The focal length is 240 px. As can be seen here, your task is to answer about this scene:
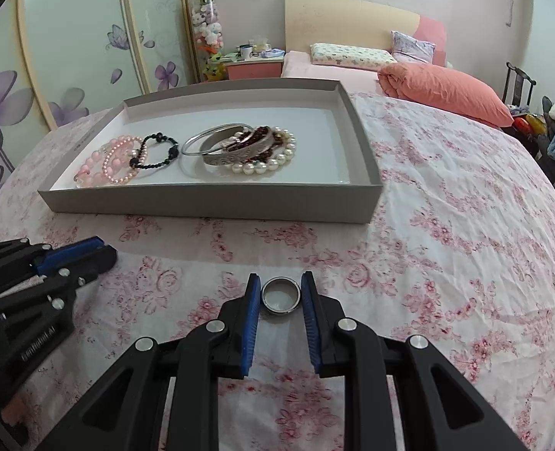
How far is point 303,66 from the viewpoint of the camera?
1.35m

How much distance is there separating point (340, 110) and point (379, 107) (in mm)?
82

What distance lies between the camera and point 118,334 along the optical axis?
109mm

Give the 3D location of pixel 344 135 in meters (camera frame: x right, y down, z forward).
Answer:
(0.066, -0.088, 0.216)

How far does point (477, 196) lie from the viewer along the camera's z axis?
167 mm

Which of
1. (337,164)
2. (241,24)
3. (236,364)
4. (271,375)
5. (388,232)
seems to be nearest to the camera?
(236,364)

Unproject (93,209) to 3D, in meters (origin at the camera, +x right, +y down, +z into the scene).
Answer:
(-0.165, -0.013, 0.165)

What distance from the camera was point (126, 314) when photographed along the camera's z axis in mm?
118

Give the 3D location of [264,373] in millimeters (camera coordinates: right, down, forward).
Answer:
(-6, 72, 99)

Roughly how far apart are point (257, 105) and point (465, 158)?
0.872 feet

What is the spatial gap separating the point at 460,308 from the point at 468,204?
104 millimetres

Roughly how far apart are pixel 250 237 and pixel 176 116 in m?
0.23

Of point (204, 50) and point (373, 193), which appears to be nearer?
point (373, 193)

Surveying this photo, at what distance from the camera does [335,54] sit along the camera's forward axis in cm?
132.3

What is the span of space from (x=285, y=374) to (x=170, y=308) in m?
0.07

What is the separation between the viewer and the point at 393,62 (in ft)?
4.17

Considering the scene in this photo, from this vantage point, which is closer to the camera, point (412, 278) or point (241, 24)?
point (412, 278)

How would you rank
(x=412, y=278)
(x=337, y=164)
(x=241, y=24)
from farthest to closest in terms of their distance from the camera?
(x=241, y=24)
(x=337, y=164)
(x=412, y=278)

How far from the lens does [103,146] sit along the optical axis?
0.23m

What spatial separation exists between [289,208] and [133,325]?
0.12 meters

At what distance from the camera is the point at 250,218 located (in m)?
0.15

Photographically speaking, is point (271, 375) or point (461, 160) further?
point (461, 160)

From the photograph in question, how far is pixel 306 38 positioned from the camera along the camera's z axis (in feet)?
5.01
